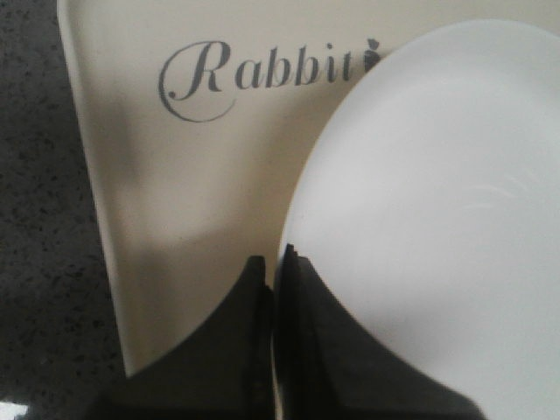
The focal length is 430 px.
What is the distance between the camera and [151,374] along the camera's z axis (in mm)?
65

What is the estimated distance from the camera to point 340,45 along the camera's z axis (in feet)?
0.61

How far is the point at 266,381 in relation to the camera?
0.08 meters

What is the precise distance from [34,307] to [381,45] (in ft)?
0.56

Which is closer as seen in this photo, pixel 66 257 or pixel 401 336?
pixel 66 257

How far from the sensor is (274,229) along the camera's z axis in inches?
6.38

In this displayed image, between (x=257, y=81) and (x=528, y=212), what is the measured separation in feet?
0.43

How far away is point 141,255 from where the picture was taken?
14.4 cm

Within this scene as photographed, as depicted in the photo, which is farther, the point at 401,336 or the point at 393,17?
the point at 393,17

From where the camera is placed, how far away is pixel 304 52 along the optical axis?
180mm

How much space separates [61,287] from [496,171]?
6.83 inches

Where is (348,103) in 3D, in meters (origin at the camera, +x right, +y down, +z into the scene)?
(0.025, -0.032, 0.157)

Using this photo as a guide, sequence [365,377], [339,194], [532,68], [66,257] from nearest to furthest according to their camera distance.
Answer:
[365,377], [66,257], [339,194], [532,68]

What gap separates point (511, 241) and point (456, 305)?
39 mm

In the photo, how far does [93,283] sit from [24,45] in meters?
0.08

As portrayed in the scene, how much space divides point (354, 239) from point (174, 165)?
0.235ft

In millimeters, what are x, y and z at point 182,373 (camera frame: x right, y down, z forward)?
(-15, 28, 65)

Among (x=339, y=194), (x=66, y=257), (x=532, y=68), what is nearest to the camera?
(x=66, y=257)

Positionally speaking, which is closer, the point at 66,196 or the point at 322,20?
the point at 66,196

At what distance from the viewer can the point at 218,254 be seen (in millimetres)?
154

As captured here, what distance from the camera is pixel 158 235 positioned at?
14.8cm

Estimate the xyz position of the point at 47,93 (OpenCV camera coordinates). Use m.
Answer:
(-0.078, -0.033, 0.146)

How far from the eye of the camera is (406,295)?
16.8cm
